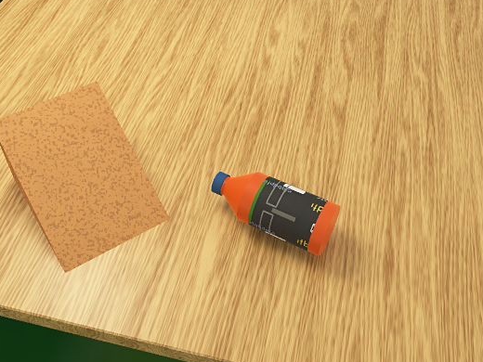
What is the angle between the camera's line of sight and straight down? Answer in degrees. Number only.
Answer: 40
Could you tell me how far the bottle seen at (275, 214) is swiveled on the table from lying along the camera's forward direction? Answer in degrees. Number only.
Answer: 64
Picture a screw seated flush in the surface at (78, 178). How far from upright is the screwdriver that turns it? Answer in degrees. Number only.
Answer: 30
